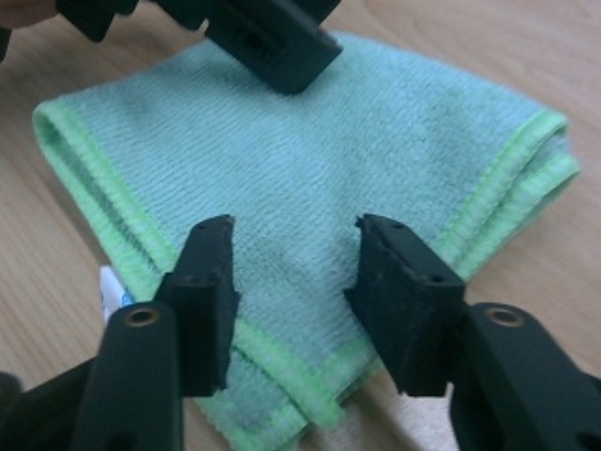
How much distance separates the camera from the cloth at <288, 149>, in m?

It's about 0.116 m away.

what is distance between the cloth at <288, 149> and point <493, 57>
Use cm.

~11.7 cm

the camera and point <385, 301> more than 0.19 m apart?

no

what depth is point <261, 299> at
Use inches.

Its depth is about 3.6 in.

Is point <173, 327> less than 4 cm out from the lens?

no

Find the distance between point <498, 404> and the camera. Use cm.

I'd estimate 5.4 cm.

